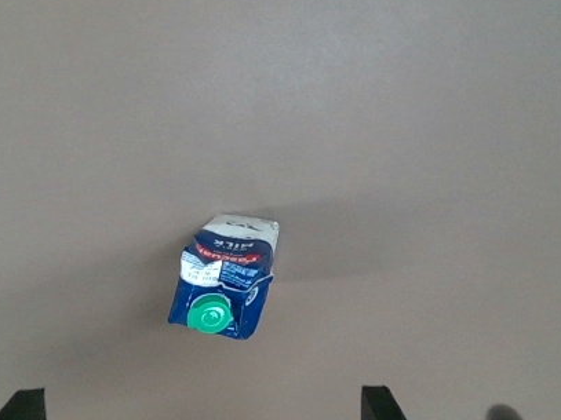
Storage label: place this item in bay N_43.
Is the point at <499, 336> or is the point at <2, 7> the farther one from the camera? The point at <499, 336> is deeper.
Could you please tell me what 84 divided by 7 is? 84 divided by 7 is 12.
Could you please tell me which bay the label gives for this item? Bay N_43
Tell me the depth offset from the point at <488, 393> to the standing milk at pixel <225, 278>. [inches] Just about -9.5 inches.
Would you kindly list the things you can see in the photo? There is a blue and white carton with a green cap on a plain greyish surface, two dark gripper fingertips, and part of a dark rounded shape at the bottom edge.
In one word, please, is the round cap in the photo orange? Green
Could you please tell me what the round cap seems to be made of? The round cap seems to be made of plastic.
